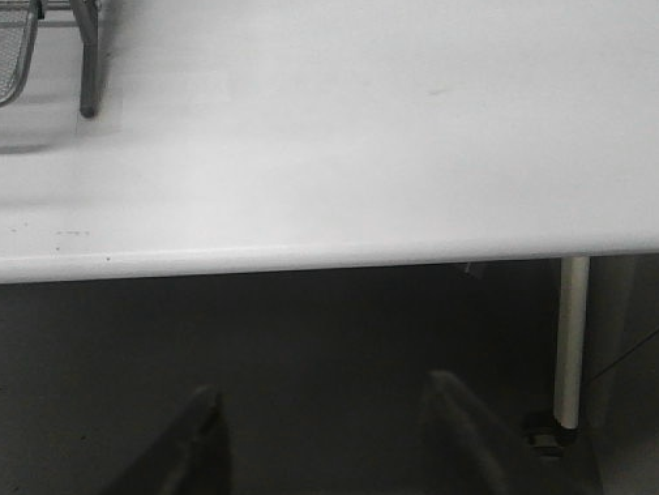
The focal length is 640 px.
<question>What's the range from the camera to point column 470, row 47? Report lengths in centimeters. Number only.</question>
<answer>48.3</answer>
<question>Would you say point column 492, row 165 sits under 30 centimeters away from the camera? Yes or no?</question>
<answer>no</answer>
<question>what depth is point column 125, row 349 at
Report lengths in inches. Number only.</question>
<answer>44.5</answer>
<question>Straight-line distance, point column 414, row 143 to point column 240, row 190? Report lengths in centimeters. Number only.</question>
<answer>12.3</answer>
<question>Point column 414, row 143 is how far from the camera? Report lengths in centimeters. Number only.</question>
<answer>44.2</answer>
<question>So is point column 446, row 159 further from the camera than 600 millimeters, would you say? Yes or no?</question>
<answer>no</answer>
